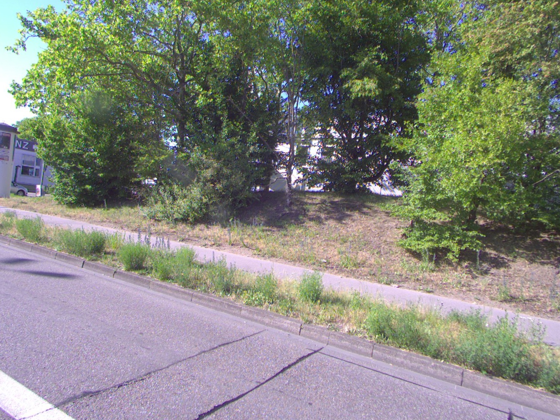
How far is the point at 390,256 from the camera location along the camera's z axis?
10.4m

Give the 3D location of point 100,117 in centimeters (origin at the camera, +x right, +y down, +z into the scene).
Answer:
(-797, -392, 1645)

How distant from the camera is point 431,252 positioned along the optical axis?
1005 cm

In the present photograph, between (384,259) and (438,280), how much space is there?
155cm

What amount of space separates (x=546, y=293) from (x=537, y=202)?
7.13 feet

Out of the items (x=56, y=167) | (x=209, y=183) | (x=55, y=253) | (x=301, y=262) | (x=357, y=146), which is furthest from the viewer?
(x=56, y=167)

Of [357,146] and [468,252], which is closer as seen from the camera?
[468,252]

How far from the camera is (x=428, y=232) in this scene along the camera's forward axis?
10.3 meters

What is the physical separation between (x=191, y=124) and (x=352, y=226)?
8.42 meters

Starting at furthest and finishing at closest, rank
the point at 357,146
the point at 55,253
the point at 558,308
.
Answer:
the point at 357,146, the point at 55,253, the point at 558,308

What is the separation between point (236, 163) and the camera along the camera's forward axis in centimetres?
1458

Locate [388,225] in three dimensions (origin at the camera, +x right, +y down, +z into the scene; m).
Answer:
(3.45, 0.49, 12.22)

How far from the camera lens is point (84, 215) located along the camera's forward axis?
15.4 meters

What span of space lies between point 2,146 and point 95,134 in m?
8.52

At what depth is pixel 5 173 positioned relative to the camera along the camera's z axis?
67.5 ft

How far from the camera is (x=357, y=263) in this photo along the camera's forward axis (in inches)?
393

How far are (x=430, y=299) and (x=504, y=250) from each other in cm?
388

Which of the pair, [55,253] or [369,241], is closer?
[55,253]

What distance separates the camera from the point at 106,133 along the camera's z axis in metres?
16.5

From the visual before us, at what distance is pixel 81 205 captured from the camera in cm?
1691

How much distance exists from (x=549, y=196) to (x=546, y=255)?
144 centimetres

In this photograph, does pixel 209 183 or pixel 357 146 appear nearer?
pixel 209 183

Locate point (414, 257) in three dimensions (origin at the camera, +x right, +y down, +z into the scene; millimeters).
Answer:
(3619, 1223, 10321)
